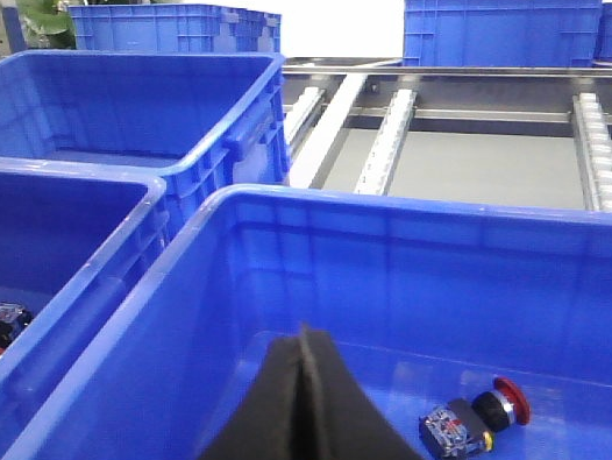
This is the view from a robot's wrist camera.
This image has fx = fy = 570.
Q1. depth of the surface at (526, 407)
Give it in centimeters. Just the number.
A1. 44.1

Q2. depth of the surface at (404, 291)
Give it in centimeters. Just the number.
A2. 48.0

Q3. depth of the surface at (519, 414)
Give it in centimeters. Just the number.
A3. 44.8

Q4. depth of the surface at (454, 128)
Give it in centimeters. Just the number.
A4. 106.9

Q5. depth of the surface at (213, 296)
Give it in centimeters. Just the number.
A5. 46.2

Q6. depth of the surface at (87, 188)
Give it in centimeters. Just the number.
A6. 51.4

